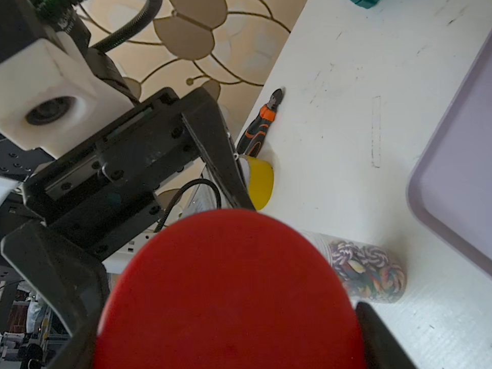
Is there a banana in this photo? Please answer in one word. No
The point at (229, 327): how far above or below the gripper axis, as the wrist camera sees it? 0.9 cm up
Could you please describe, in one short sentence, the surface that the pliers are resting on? They are resting on a white, slightly marked tabletop.
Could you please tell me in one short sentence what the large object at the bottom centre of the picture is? It is a smooth, rounded red object.
